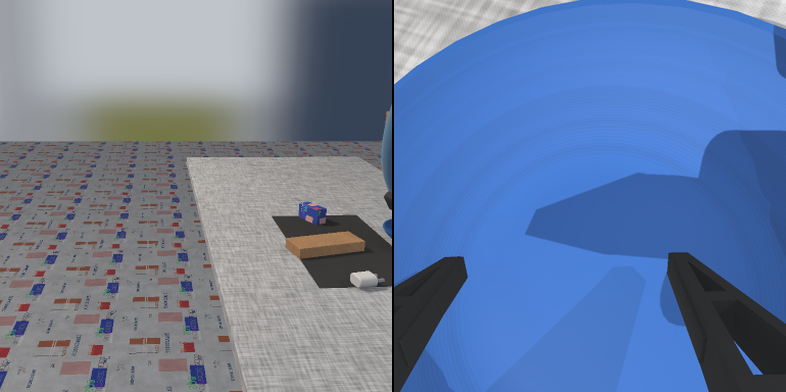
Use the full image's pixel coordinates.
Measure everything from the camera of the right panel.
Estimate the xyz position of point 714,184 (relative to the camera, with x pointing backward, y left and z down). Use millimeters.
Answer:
(-104, -43, -4)

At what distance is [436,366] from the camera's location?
9.8 cm

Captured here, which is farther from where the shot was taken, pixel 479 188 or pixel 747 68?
pixel 479 188

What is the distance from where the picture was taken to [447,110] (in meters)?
0.11

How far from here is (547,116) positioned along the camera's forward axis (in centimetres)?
11.6

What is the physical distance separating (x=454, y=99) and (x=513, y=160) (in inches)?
1.17

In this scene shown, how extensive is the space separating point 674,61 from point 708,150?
3.2cm

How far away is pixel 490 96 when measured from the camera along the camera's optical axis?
0.368 feet

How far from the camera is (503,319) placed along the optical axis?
0.10m

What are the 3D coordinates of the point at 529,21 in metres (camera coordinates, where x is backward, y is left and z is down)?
(-0.101, 0.020, -0.058)

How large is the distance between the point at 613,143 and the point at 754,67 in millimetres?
51

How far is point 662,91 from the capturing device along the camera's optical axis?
10.6 cm

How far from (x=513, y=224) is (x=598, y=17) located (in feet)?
0.26

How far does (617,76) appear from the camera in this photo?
109 millimetres

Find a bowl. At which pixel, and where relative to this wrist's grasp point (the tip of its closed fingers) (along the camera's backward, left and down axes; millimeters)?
(604,192), offset (-24, -12, -21)

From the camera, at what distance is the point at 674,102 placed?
0.11 meters

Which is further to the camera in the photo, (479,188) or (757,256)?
(479,188)
